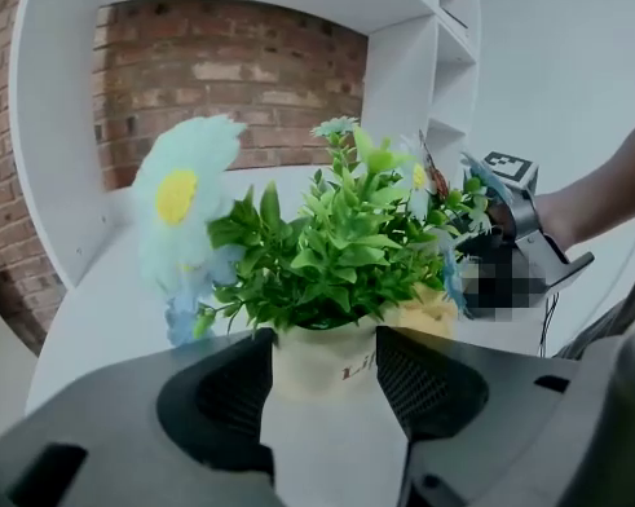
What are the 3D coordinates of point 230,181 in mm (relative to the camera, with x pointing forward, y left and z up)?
(429, 210, 169)

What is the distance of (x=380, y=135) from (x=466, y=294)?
48.5 cm

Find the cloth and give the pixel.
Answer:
[433,316]

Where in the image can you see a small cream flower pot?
[325, 358]

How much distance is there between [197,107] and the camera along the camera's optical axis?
359 mm

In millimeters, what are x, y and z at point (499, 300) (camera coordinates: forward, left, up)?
(150, -179, -52)

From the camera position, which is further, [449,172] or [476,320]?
[449,172]

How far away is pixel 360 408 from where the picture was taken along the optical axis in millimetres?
130

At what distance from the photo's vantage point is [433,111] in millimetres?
525

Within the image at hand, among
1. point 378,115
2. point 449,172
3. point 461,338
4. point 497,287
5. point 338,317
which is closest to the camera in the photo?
point 338,317

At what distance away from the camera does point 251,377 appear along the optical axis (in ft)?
0.243

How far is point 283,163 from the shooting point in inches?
21.73

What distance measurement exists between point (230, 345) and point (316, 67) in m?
0.682

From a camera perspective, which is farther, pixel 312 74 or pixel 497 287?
pixel 312 74

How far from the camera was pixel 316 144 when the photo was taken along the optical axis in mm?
568

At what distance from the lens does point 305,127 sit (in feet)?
1.714

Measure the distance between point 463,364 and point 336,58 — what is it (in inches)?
29.22

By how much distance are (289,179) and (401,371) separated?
1.675 ft

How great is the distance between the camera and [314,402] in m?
0.136
